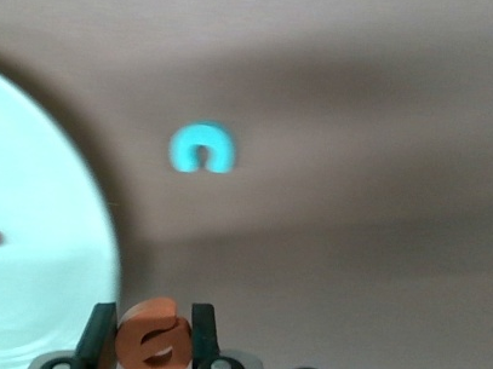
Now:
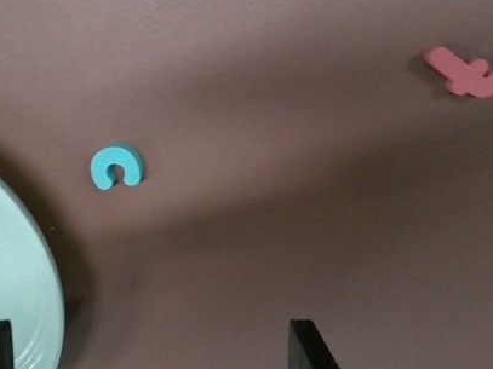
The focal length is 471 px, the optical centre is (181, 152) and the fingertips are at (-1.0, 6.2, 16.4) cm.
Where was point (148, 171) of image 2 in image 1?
[239, 160]
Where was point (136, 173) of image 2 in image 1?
[224, 160]
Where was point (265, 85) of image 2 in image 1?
[399, 85]
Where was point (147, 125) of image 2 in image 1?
[250, 107]
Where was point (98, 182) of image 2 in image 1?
[177, 161]
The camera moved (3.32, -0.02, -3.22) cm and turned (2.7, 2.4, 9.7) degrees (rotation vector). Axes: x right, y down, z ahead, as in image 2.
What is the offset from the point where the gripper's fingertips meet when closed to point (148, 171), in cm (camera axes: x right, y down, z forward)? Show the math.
Same point in image 1: (239, 160)
Lens distortion: small
Without the rotation = (239, 160) rotated by (-2.7, -2.4, -9.7) degrees = (222, 174)
Shift in x = 222 - 148 = 74 px
Pixels from centre = 222 - 181 = 41 px
Depth = (focal length * move right - pixels from centre * move ahead) / shift = (471 * 3.32 - 41 * (-3.22)) / 74 = (1563.72 - (-132.02)) / 74 = 1695.74 / 74 = 22.9 cm
Right of the camera = (x - centre x) * depth / focal length = (148 - 181) * 22.9 / 471 = -1.6 cm
Down from the camera = (y - centre y) * depth / focal length = (171 - 152) * 22.9 / 471 = 0.9 cm
From the fingertips = (right, down, depth) - fingertips = (-1.6, 0.9, 22.9) - (-1.0, 6.2, 16.4) = (-0.6, -5.3, 6.5) cm
Between the fingers? no
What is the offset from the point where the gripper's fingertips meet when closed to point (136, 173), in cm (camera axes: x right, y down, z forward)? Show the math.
Same point in image 1: (224, 160)
Lens distortion: small
Without the rotation = (224, 160) rotated by (-2.7, -2.4, -9.7) degrees = (207, 176)
Shift in x = 207 - 136 = 71 px
Pixels from centre = 207 - 181 = 26 px
Depth = (focal length * move right - pixels from centre * move ahead) / shift = (471 * 3.32 - 26 * (-3.22)) / 71 = (1563.72 - (-83.72)) / 71 = 1647.44 / 71 = 23.2 cm
Right of the camera = (x - centre x) * depth / focal length = (136 - 181) * 23.2 / 471 = -2.2 cm
Down from the camera = (y - centre y) * depth / focal length = (173 - 152) * 23.2 / 471 = 1.0 cm
From the fingertips = (right, down, depth) - fingertips = (-2.2, 1.0, 23.2) - (-1.0, 6.2, 16.4) = (-1.2, -5.2, 6.8) cm
Between the fingers? no
